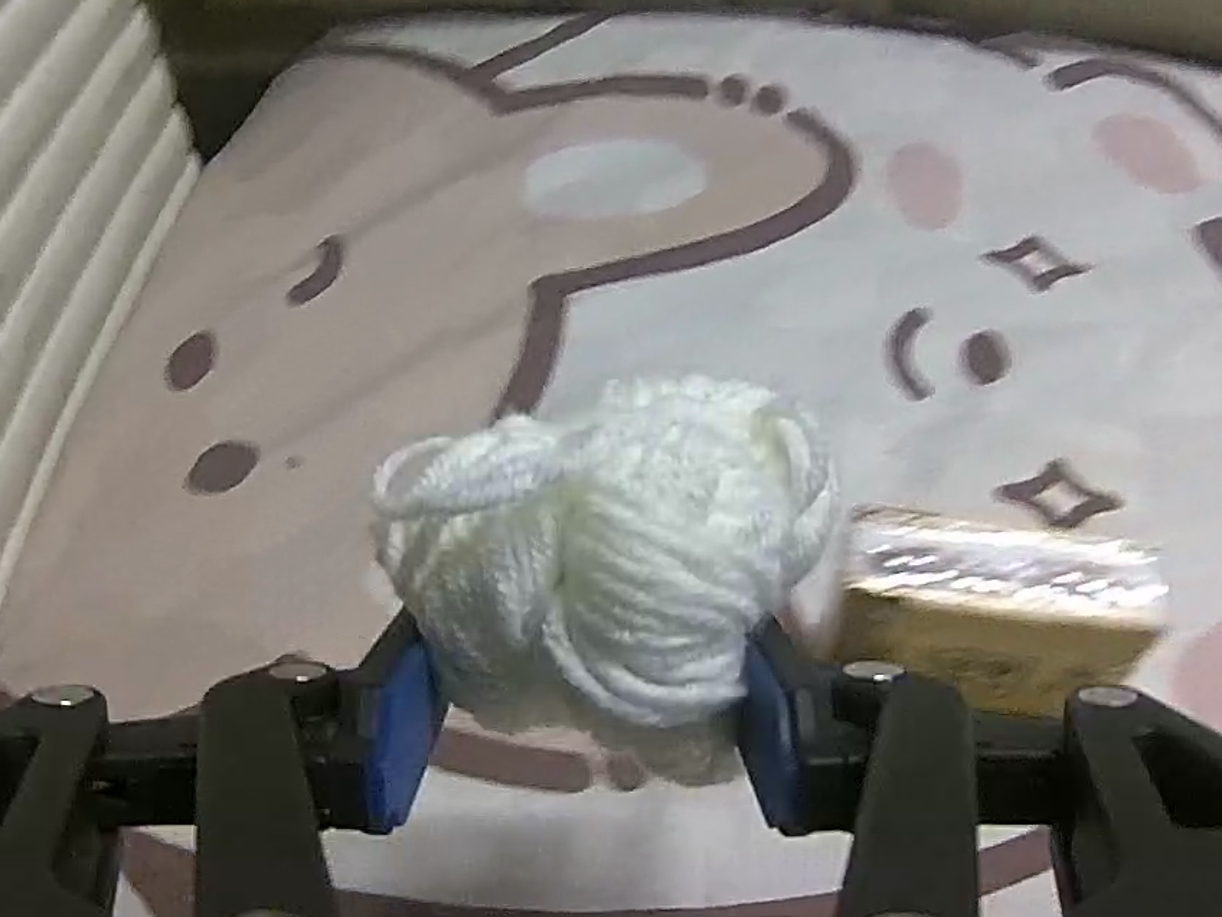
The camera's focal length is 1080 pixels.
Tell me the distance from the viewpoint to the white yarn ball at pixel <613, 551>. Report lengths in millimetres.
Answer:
That's 123 millimetres.
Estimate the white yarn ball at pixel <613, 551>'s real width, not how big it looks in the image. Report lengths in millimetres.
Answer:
It's about 54 millimetres across.
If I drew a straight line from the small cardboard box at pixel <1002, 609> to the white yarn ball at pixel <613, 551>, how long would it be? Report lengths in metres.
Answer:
Roughly 0.126 metres.
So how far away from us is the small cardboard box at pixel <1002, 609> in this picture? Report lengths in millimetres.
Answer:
Roughly 212 millimetres from the viewpoint.
